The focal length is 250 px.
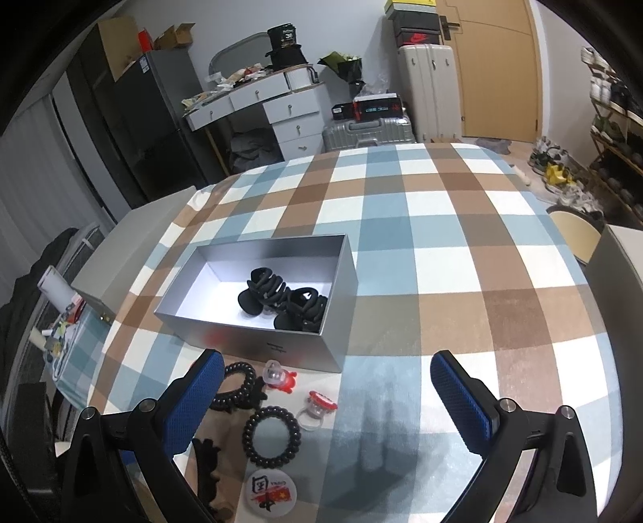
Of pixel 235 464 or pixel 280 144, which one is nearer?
pixel 235 464

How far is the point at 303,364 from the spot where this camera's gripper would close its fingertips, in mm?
71

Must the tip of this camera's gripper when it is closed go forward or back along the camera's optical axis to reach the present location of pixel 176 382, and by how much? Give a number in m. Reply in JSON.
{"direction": "back", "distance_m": 0.054}

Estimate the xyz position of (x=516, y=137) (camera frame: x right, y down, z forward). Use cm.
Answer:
(152.9, -115.8, 133.3)

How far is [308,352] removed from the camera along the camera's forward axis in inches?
6.58

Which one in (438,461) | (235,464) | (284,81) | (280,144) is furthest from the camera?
(280,144)

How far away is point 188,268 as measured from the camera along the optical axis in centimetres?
24.6

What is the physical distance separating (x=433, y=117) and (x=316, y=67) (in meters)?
0.904

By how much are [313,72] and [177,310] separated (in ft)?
5.339

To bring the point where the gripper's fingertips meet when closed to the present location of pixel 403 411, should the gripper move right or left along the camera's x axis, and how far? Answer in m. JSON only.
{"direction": "right", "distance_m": 0.053}

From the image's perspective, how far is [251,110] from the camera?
158.0cm

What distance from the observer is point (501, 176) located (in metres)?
0.321

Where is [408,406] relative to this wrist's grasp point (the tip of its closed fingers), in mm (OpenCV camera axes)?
(57, 56, 29)

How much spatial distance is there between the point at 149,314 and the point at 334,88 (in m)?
1.799

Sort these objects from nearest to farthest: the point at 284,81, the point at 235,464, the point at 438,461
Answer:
the point at 438,461
the point at 235,464
the point at 284,81

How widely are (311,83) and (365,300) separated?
1.522 metres

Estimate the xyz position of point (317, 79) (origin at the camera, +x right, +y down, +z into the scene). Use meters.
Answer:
(-0.072, -1.296, 1.214)

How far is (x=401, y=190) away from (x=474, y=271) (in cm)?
18.2

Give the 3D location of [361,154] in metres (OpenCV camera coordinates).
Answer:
(0.070, -0.264, 0.474)

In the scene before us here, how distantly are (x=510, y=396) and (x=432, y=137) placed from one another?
1.442 metres

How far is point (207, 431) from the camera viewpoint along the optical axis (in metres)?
0.173

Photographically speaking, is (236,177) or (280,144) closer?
(236,177)

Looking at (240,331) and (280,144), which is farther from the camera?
(280,144)

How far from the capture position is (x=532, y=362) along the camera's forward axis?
144mm

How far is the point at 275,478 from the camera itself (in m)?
0.136

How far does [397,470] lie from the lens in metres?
0.127

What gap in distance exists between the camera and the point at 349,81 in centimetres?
124.4
